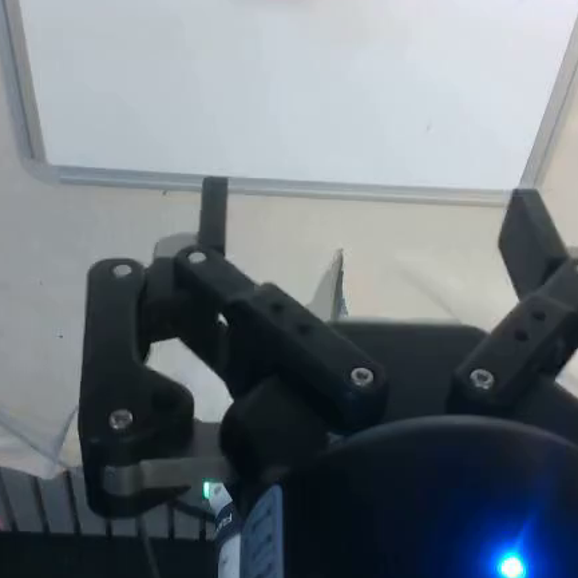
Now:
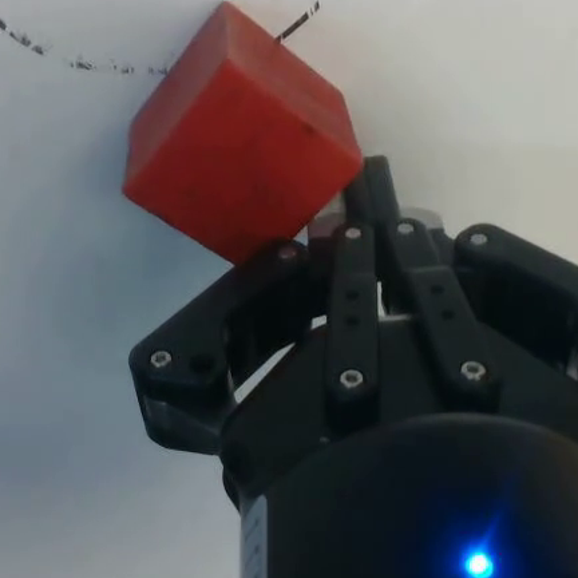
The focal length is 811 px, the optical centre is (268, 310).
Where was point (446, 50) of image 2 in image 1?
out of view
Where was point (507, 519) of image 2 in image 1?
on the gripper
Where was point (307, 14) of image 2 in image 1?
out of view
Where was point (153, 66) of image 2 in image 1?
out of view
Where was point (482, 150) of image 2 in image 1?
out of view
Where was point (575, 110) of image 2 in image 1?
out of view
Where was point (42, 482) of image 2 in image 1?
out of view
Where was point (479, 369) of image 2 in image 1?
moved
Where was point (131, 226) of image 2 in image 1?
out of view
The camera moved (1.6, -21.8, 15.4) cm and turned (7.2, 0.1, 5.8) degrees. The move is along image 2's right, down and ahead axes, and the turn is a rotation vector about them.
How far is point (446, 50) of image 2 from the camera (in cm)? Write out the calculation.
Same point in image 1: out of view, so can't triangulate
Estimated depth ≈ 25.6 cm
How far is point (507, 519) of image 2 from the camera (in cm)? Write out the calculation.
Same point in image 1: it moves with the camera, so can't triangulate
Estimated depth ≈ 10.8 cm
